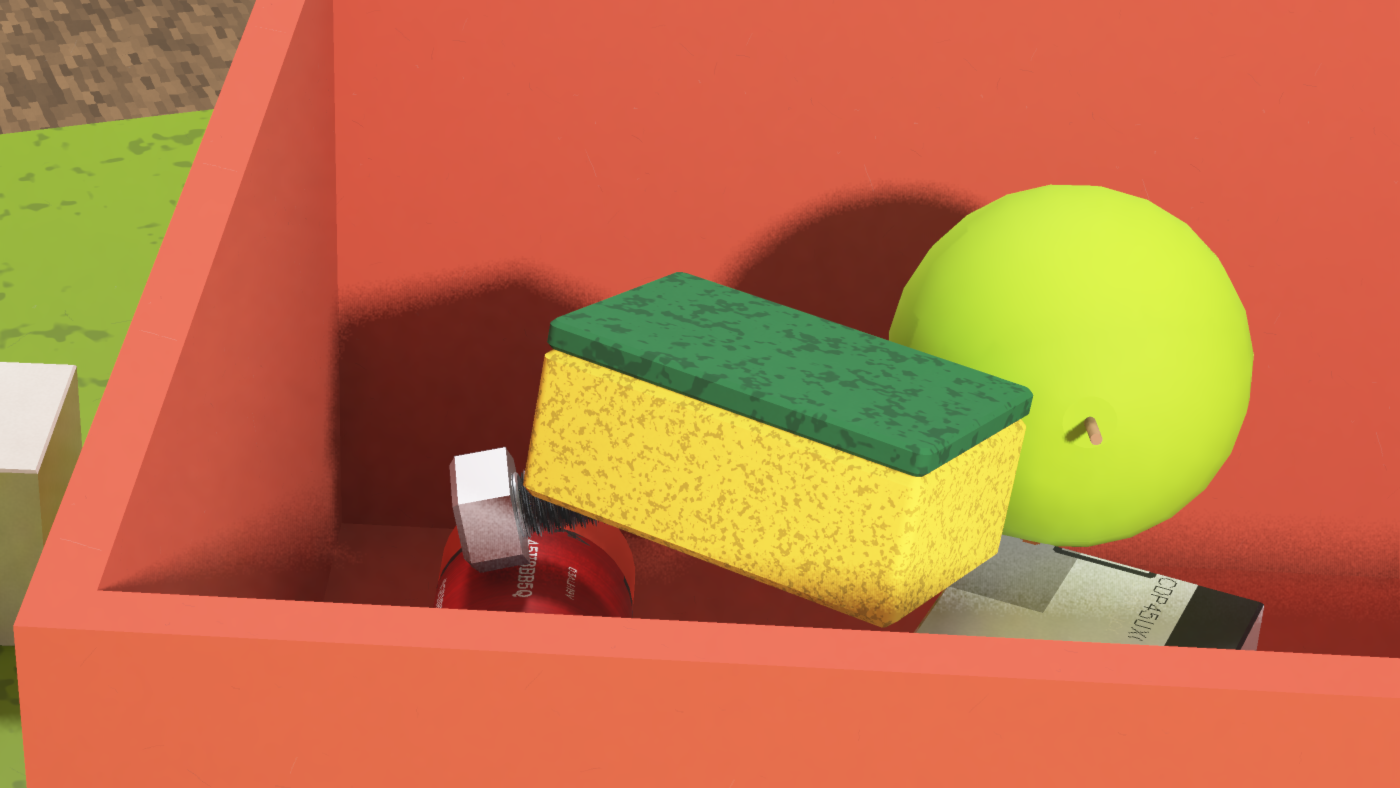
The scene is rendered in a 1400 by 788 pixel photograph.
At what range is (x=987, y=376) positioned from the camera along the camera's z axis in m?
0.62

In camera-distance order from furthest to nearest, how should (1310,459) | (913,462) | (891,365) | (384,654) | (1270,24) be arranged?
(1310,459) > (1270,24) > (891,365) > (913,462) > (384,654)

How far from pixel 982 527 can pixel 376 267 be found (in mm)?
204

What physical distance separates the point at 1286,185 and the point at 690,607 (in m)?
0.18

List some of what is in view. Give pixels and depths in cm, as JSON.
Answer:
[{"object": "sponge", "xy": [776, 444], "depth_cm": 58.6}]

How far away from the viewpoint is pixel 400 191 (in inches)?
29.17

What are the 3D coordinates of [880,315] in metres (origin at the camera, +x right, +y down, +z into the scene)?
(0.045, -0.020, 0.755)

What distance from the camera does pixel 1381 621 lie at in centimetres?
77.3

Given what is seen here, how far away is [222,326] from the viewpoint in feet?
1.89

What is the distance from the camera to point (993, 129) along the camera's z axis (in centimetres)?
72.9

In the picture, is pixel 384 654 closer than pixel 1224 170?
Yes

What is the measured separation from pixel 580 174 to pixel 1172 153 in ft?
0.47

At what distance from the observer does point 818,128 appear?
0.73m

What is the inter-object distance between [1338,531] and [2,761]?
1.123 ft

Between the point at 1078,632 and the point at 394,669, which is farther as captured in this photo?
the point at 1078,632

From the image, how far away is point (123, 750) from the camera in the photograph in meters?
0.47

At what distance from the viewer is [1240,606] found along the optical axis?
633 millimetres

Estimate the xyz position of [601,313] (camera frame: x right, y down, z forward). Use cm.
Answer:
(-2.0, -1.6, 61.4)
